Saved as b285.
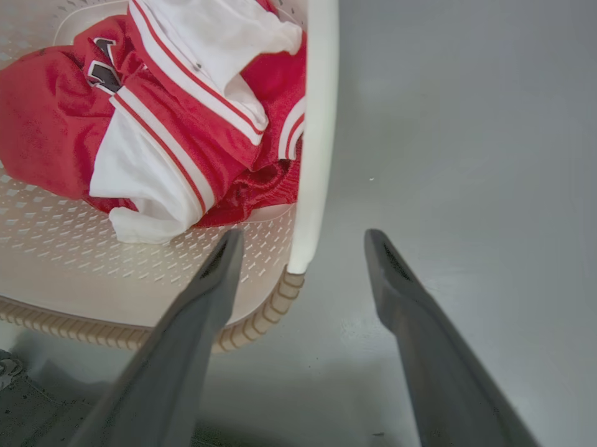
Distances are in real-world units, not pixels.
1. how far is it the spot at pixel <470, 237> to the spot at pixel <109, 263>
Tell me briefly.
Around 30.3 cm, point to point.
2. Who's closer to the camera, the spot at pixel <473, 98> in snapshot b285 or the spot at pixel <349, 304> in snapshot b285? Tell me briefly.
The spot at pixel <473, 98> in snapshot b285.
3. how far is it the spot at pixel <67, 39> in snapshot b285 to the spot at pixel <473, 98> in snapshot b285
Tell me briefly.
About 36.6 cm, straight-line.
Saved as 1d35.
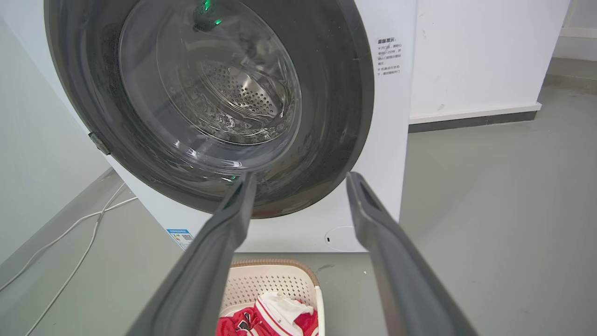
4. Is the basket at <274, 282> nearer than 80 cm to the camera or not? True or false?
True
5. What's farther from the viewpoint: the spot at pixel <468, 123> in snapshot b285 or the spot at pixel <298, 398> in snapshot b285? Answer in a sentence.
I think the spot at pixel <298, 398> in snapshot b285.
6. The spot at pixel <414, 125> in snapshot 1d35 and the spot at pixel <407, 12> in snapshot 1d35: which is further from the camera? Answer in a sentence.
The more distant is the spot at pixel <414, 125> in snapshot 1d35.
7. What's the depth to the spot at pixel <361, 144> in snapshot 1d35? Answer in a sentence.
It's about 33.1 cm away.
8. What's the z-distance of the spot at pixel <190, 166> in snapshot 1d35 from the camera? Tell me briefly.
About 45.1 cm.
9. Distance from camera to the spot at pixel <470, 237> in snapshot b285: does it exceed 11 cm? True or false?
True
